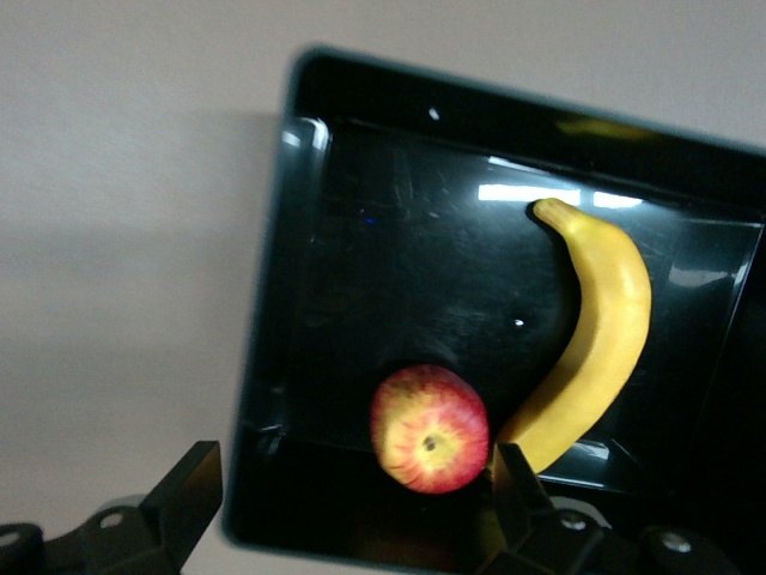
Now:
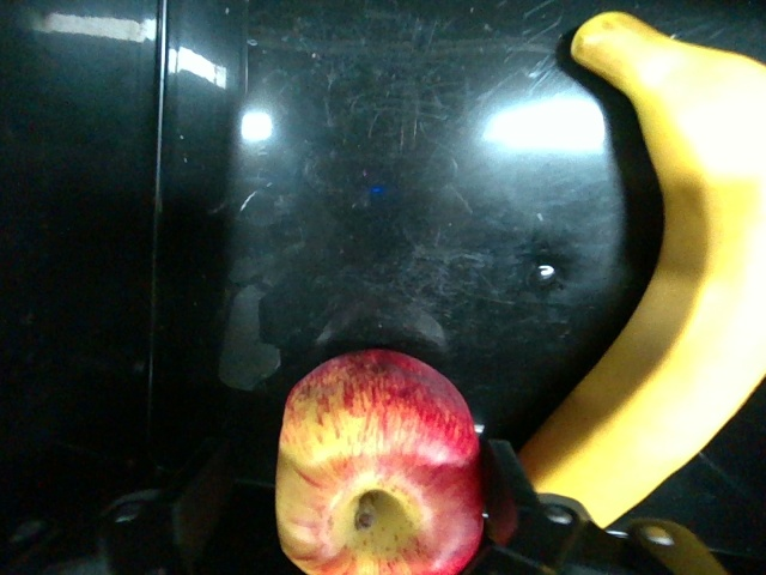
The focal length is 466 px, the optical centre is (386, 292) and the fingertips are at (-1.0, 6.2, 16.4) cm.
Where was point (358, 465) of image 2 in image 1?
[429, 418]
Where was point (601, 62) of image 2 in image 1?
[548, 220]
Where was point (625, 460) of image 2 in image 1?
[557, 426]
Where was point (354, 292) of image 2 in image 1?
[412, 331]
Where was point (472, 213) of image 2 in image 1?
[479, 290]
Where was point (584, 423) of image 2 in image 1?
[538, 407]
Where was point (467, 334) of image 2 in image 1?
[474, 357]
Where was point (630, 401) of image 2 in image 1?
[561, 394]
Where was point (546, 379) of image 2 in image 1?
[517, 384]
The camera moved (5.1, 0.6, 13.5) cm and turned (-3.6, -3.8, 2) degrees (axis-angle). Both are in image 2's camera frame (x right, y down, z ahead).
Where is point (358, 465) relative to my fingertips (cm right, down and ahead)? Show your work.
Same point in image 1: (429, 418)
Lens distortion: small
Corrected for the turn = (429, 418) rotated by (3.6, 3.8, -2) degrees = (463, 386)
Disparity in x = 463 - 358 = 105 px
Pixels from centre = 463 - 386 = 77 px
Depth = (focal length * move right - pixels from centre * move ahead) / disparity = (466 * 5.1 - 77 * 13.5) / 105 = (2376.6 - 1039.5) / 105 = 1337.1 / 105 = 12.7 cm
Right of the camera = (x - centre x) * depth / focal length = (358 - 386) * 12.7 / 466 = -0.8 cm
Down from the camera = (y - centre y) * depth / focal length = (465 - 292) * 12.7 / 466 = 4.7 cm
From the fingertips = (right, down, depth) - fingertips = (-0.8, 4.7, 12.7) - (-1.0, 6.2, 16.4) = (0.2, -1.5, -3.7) cm
Would the fingertips close on that exact spot? maybe
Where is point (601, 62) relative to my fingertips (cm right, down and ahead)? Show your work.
Same point in image 1: (548, 220)
Lens distortion: small
Corrected for the turn = (548, 220) rotated by (3.6, 3.8, -2) degrees = (583, 181)
Disparity in y = 181 - 62 = 119 px
Pixels from centre = 181 - 292 = -111 px
Depth = (focal length * move down - pixels from centre * move ahead) / disparity = (466 * 0.6 - (-111) * 13.5) / 119 = (279.6 - (-1498.5)) / 119 = 1778.1 / 119 = 14.9 cm
Right of the camera = (x - centre x) * depth / focal length = (601 - 386) * 14.9 / 466 = 6.9 cm
Down from the camera = (y - centre y) * depth / focal length = (62 - 292) * 14.9 / 466 = -7.4 cm
From the fingertips = (right, down, depth) - fingertips = (6.9, -7.4, 14.9) - (-1.0, 6.2, 16.4) = (7.9, -13.6, -1.5) cm
Would the fingertips close on that exact spot? no
